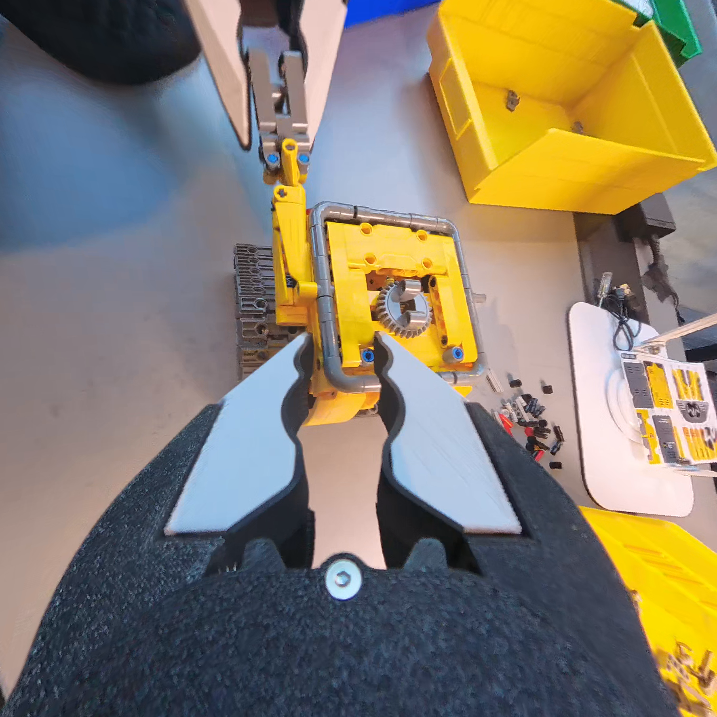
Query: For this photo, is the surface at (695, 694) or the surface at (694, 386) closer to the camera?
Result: surface at (695, 694)
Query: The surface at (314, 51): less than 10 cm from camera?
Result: No
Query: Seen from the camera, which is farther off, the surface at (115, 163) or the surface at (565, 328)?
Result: surface at (565, 328)
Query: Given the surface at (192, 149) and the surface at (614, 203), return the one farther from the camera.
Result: surface at (614, 203)
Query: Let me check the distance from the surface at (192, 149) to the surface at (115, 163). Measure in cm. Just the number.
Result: 6
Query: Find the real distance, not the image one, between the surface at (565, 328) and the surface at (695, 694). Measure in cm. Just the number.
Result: 35
